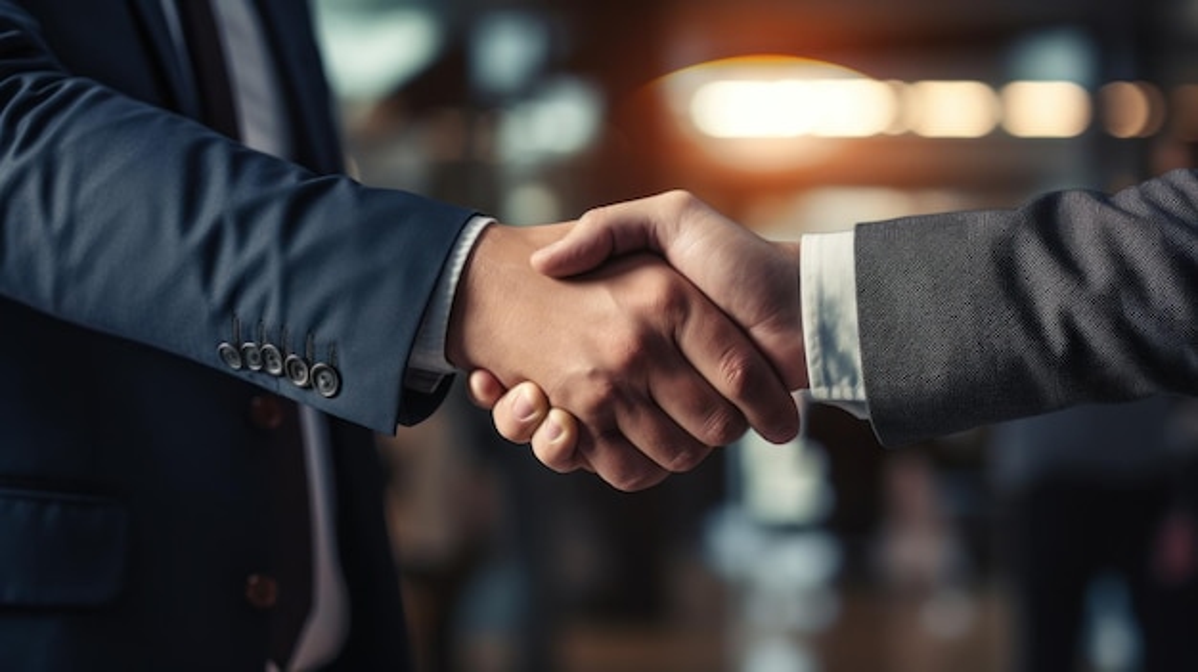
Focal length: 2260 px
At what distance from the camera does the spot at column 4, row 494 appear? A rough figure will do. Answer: 1040 millimeters or so.
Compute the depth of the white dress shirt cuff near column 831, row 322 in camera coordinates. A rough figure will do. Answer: That's 1084 millimeters.
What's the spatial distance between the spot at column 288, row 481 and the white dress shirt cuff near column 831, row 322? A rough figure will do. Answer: Looks like 287 millimeters.
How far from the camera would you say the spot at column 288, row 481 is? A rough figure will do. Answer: I'd estimate 1146 millimeters.
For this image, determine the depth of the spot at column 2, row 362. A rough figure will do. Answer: Looks like 1055 millimeters.
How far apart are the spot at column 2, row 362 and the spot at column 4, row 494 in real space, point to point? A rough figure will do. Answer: It's about 62 millimeters.
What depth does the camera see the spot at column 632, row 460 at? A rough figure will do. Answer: Somewhere near 1115 millimeters.
